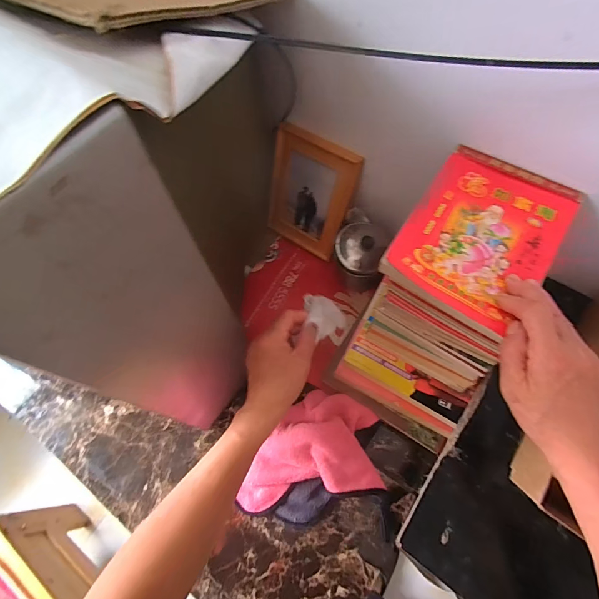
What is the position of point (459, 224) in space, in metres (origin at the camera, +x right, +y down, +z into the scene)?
(0.170, -0.080, 0.363)

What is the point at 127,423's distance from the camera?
21.54 inches

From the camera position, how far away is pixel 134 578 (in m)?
0.29

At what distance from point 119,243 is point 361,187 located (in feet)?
1.49

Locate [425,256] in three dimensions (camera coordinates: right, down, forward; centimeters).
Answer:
(12.8, -4.4, 34.7)

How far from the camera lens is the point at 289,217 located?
642 mm

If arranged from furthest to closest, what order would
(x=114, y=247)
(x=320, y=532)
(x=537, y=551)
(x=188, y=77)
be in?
(x=320, y=532) > (x=537, y=551) > (x=188, y=77) > (x=114, y=247)

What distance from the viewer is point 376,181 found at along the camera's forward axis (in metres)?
0.57

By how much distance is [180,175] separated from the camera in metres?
0.39

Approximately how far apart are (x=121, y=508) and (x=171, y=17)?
0.59 m

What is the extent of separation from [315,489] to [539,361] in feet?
1.13

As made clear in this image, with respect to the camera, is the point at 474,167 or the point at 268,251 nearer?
the point at 474,167

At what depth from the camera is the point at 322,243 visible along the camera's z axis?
0.63 meters

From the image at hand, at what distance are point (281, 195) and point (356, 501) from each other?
19.75 inches

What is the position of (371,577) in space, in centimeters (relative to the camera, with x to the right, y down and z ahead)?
(9.2, 35.2, 44.5)

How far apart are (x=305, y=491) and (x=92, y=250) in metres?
0.43

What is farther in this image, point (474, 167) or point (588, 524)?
point (474, 167)

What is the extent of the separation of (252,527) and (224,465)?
0.20 meters

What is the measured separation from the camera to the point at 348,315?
1.950ft

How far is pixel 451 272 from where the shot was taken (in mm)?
345

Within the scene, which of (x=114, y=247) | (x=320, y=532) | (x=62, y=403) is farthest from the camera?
(x=62, y=403)

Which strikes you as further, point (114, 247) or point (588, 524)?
point (588, 524)

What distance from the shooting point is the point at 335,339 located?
580mm
